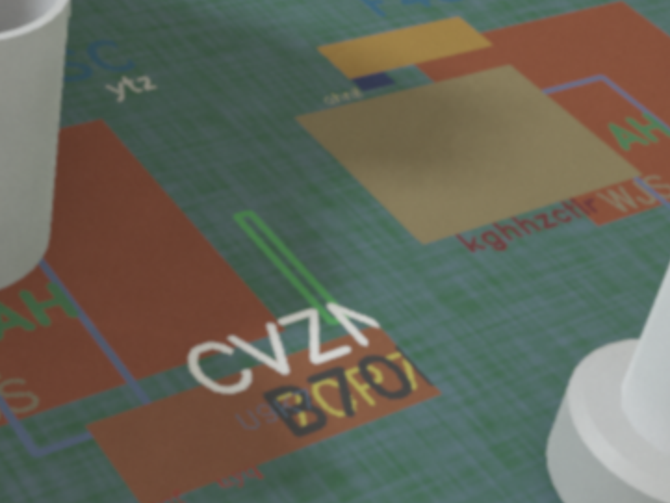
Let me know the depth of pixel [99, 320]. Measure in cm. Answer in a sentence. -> Relative to the camera, pixel [99, 320] sits at a depth of 53.8 cm.
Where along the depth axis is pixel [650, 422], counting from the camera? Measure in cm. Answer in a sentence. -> Pixel [650, 422] appears at a camera distance of 48.5 cm.
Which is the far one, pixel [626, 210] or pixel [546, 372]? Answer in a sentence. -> From the camera's viewpoint, the farther of pixel [626, 210] and pixel [546, 372] is pixel [626, 210].
